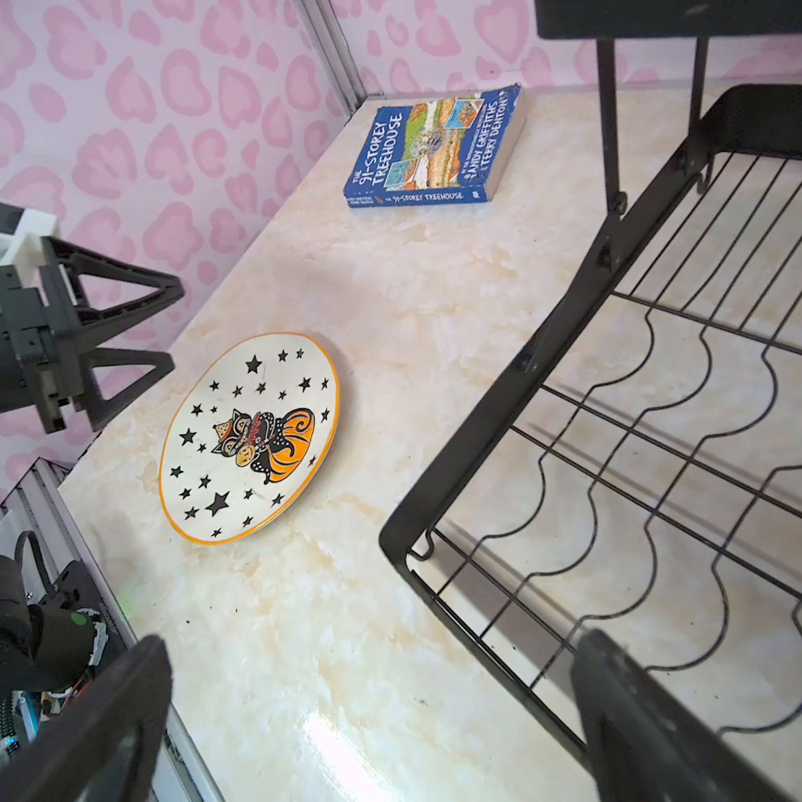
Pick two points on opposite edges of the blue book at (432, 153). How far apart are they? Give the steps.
Physical span ≈ 20.1 cm
Opposite edges: (354, 167), (515, 140)
Span in pixels = sqrt((515 - 354)^2 + (167 - 140)^2) = 163 px
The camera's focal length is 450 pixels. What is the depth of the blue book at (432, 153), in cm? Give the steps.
Distance from the camera = focal length * physical span / span in pixels = 450 * 20.1 / 163 = 55.5 cm
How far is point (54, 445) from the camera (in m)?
0.65
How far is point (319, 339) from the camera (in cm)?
50.4
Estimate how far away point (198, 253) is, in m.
0.70
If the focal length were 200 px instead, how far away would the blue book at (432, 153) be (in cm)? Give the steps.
Distance from the camera = focal length * physical span / span in pixels = 200 * 20.1 / 163 = 24.7 cm
